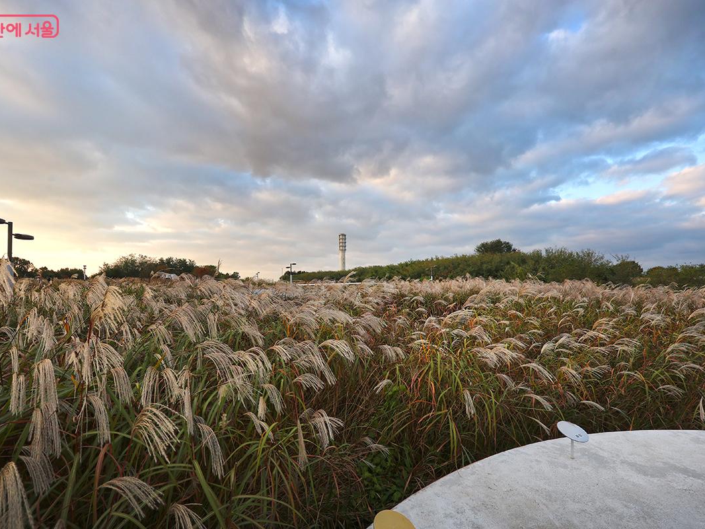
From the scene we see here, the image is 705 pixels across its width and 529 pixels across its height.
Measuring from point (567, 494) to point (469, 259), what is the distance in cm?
2411

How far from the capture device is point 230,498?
2032mm

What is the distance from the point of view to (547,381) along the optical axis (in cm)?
398

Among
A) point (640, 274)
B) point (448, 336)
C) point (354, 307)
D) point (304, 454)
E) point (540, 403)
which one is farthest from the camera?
point (640, 274)

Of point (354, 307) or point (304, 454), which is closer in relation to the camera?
point (304, 454)

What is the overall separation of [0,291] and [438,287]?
9307 mm

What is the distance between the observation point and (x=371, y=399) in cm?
353

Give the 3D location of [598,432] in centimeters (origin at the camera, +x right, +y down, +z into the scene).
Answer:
(255, 174, 400)

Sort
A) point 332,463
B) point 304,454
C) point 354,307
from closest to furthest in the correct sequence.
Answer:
point 304,454, point 332,463, point 354,307

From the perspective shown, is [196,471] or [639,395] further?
[639,395]

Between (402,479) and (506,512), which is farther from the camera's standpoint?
(402,479)

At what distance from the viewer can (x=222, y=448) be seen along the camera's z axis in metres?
2.28

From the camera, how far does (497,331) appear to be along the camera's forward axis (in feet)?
18.1

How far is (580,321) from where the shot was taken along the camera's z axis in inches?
257

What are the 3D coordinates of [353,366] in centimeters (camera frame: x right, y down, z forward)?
(1, 103, 381)

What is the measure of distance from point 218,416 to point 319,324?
218cm

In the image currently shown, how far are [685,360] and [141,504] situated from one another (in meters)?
6.13

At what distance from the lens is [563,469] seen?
225 cm

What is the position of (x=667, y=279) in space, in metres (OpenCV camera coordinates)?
(12.06, 0.59, 14.89)

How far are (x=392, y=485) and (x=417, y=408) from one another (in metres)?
0.68

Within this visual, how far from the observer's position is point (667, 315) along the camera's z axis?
23.0ft

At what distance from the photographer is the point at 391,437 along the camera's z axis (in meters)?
3.10

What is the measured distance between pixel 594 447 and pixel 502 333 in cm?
289
